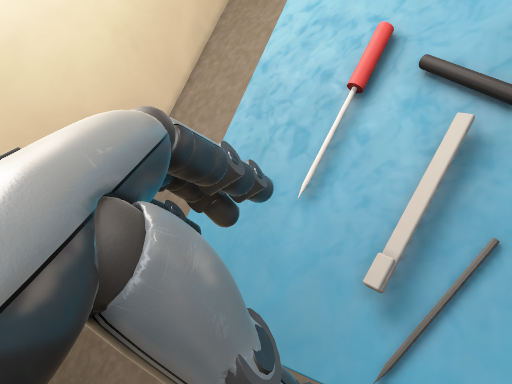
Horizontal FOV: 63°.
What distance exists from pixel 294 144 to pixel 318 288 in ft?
0.62

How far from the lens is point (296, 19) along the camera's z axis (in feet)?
2.11

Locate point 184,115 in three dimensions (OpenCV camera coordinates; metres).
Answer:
(-0.366, -0.391, 2.143)

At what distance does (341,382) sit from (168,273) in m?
0.31

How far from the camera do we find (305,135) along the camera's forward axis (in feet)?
1.68

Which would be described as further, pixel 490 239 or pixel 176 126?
pixel 490 239

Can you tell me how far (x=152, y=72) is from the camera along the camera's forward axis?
2.14 meters

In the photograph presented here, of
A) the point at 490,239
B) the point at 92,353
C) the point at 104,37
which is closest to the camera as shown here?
the point at 490,239

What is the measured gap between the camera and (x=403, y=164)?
0.41 m

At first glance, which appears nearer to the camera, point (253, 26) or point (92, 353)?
point (92, 353)

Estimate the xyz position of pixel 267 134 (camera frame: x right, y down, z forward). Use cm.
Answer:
(1.5, -7.6, 55.3)

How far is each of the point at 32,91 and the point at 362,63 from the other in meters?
1.64

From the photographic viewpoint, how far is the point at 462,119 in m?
0.38

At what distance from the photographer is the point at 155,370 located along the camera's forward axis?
9.3cm

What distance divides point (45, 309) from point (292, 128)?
484 mm

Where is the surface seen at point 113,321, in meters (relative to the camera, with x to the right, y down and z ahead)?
(-0.029, 0.026, 0.084)

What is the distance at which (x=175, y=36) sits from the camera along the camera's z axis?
2.22m

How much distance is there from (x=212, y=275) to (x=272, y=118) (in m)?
0.48

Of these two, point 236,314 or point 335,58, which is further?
point 335,58

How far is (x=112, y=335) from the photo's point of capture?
3.41 inches

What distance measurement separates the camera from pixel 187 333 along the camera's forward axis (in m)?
0.09

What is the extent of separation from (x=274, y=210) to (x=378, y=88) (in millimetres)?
183

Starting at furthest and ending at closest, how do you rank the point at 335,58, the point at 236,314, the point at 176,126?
the point at 335,58 > the point at 176,126 > the point at 236,314
